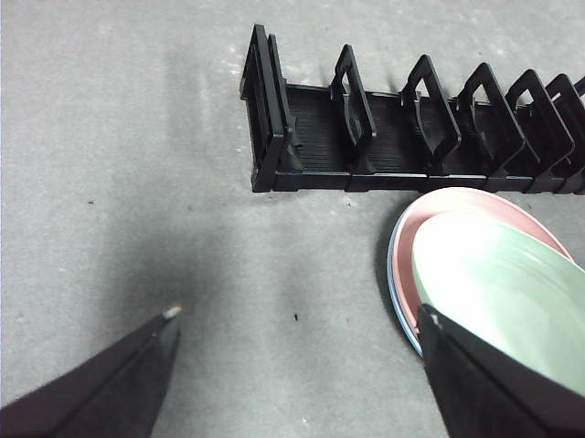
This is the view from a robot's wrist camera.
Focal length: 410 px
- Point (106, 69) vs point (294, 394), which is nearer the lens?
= point (294, 394)
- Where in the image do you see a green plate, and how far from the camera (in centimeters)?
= (503, 282), 39.8 cm
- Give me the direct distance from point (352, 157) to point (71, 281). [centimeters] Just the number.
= 24.9
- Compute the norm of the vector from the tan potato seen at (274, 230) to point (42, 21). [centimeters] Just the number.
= Not in frame.
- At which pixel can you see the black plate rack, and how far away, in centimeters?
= (410, 138), 44.2 cm
